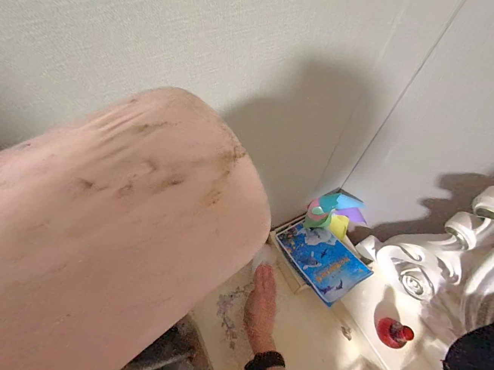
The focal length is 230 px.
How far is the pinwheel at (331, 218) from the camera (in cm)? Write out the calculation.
Edges: (303, 224), (363, 204)
Physical span ≈ 16.8 cm
Span in the image = √((363 − 303)² + (224 − 204)²) = 63 px
Distance = focal length × physical span ÷ span in the image = 230 × 16.8 ÷ 63 = 61.3 cm
